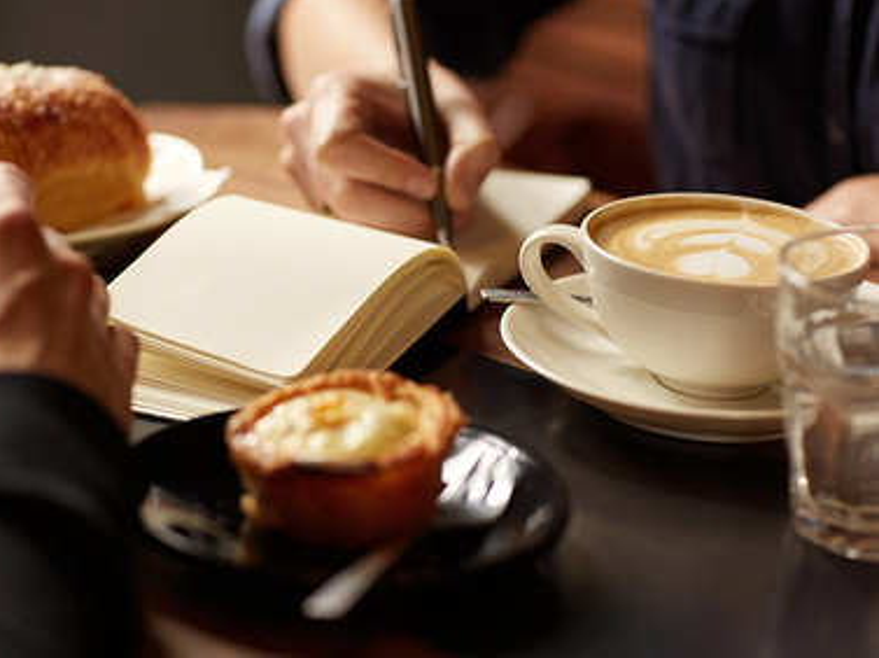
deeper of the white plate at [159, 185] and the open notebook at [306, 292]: white plate
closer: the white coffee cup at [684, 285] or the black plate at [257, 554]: black plate
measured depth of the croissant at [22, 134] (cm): 87.4
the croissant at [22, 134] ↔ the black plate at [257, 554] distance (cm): 37.8
